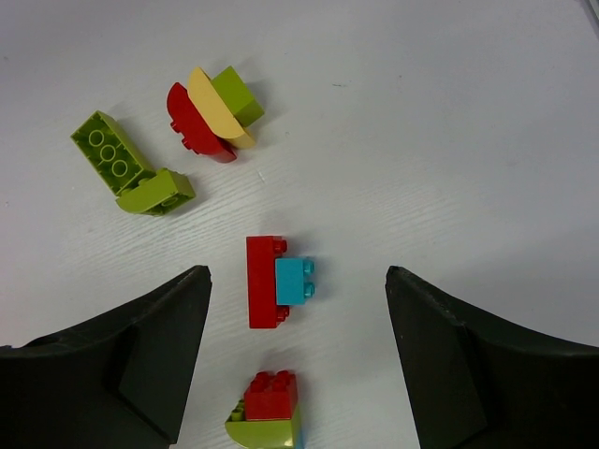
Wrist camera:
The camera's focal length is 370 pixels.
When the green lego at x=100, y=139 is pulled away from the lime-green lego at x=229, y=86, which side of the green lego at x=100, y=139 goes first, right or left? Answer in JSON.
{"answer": "left"}
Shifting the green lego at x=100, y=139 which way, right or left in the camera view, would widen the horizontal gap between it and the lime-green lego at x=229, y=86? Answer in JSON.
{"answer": "left"}
